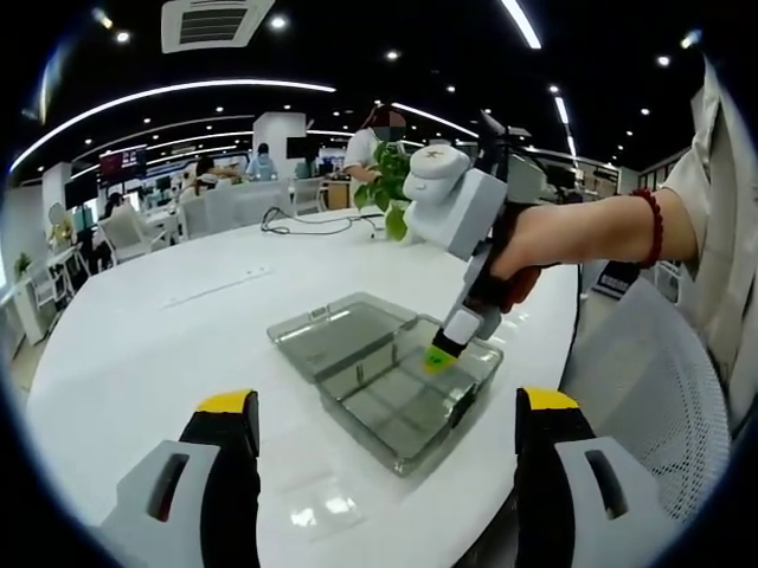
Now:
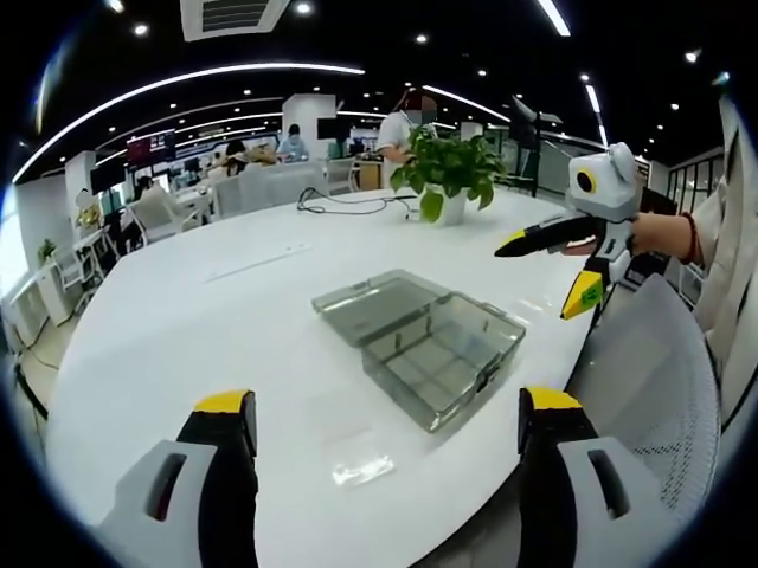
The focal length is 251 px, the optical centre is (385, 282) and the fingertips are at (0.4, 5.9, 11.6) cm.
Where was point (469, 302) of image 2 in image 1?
[438, 325]
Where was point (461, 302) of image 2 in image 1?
[429, 326]
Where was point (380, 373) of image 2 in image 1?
[339, 413]
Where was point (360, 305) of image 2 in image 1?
[319, 334]
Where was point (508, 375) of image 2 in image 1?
[486, 405]
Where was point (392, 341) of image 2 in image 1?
[353, 374]
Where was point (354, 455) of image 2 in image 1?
[317, 501]
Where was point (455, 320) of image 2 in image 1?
[423, 346]
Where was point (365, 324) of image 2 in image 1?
[324, 356]
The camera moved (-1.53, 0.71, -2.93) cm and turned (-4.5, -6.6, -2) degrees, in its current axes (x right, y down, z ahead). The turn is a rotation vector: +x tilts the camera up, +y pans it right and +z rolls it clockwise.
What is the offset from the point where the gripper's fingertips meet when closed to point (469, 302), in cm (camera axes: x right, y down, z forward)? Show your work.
Same point in image 1: (438, 325)
Lens distortion: small
Without the rotation = (438, 325) rotated by (4.5, 6.6, 2) degrees = (467, 308)
Parallax in y = 308 - 302 = 6 px, too small to triangulate
Depth ≈ 31.5 cm
Right of the camera ≈ 11.1 cm
Down from the camera ≈ 2.6 cm
Offset = (right, down, depth) - fingertips = (11.1, 2.6, 31.5) - (0.4, 5.9, 11.6) = (10.7, -3.3, 19.9) cm
Between the fingers? no
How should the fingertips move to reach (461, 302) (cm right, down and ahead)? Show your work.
Same point in image 1: (429, 326)
Lens distortion: small
Without the rotation = (429, 326) rotated by (4.5, 6.6, 2) degrees = (458, 309)
Parallax in y = 309 - 302 = 7 px, too small to triangulate
Depth ≈ 32.5 cm
Right of the camera ≈ 10.2 cm
Down from the camera ≈ 2.6 cm
Offset = (right, down, depth) - fingertips = (10.2, 2.6, 32.5) - (0.4, 5.9, 11.6) = (9.8, -3.3, 20.9) cm
Between the fingers? no
